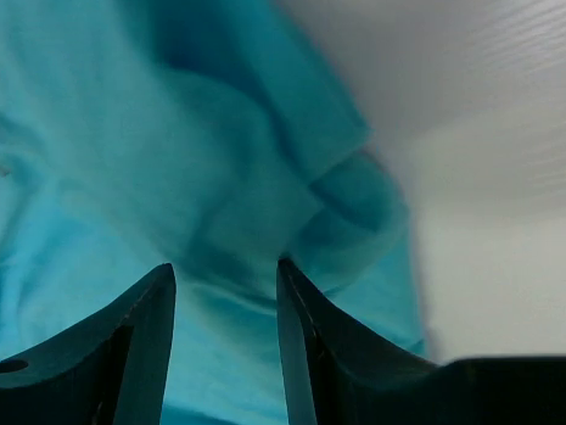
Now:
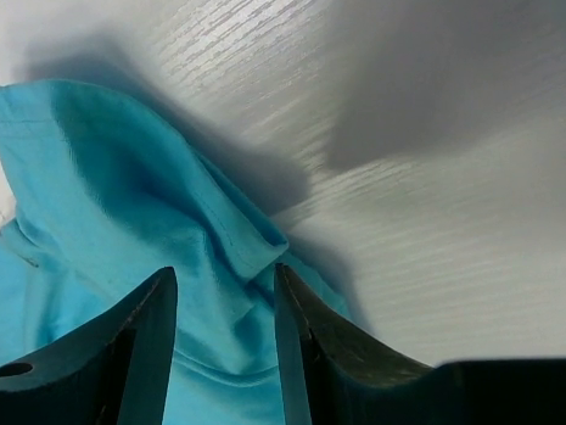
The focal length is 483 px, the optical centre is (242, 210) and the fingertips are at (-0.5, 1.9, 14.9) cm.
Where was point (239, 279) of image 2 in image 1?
[305, 176]
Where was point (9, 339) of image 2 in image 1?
out of view
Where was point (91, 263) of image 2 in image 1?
[93, 163]
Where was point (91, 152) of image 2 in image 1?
out of view
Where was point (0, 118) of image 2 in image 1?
out of view
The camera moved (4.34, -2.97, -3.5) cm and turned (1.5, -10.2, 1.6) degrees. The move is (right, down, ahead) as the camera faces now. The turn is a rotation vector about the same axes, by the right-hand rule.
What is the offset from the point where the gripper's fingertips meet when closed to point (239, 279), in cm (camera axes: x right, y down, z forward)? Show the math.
Match in image 1: (305, 176)
Lens distortion: small
Without the rotation = (305, 176) rotated by (-1.5, 10.2, -1.6) degrees = (394, 185)
Disparity in x = 394 - 239 = 155 px
Pixels from centre = 394 - 242 = 152 px
Depth = (focal length * move right - pixels from centre * move ahead) / disparity = (483 * 4.34 - 152 * (-3.5)) / 155 = (2096.22 - (-532)) / 155 = 2628.22 / 155 = 17.0 cm
Right of the camera = (x - centre x) * depth / focal length = (239 - 242) * 17.0 / 483 = -0.1 cm
Down from the camera = (y - centre y) * depth / focal length = (279 - 210) * 17.0 / 483 = 2.4 cm
From the fingertips = (right, down, depth) - fingertips = (-0.1, 2.4, 17.0) - (-0.5, 1.9, 14.9) = (0.4, 0.5, 2.1) cm
If I closed now, would that point be between the fingertips? no
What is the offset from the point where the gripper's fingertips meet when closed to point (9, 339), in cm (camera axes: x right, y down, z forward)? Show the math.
Match in image 1: out of view, so can't triangulate
Depth by eye: about 33.3 cm
Right of the camera: about -16.2 cm
Down from the camera: about 9.0 cm
From the fingertips = (right, down, depth) - fingertips = (-16.2, 9.0, 33.3) - (-0.5, 1.9, 14.9) = (-15.7, 7.1, 18.4) cm
If I closed now, would that point be between the fingertips? no
